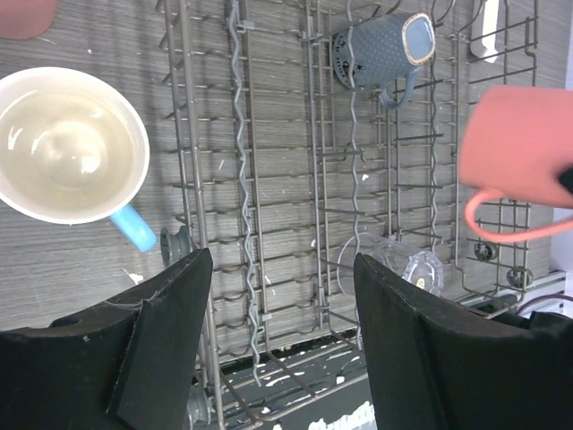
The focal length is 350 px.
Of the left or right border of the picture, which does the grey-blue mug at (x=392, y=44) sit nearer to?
Right.
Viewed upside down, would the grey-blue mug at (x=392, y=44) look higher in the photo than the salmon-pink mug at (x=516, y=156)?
No.
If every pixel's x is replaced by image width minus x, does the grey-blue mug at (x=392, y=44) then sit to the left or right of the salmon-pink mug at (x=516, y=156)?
Right.
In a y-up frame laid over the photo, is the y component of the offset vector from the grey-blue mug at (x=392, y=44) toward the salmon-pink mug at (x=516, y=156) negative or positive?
Negative.
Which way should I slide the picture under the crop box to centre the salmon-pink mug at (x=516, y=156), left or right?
Left.
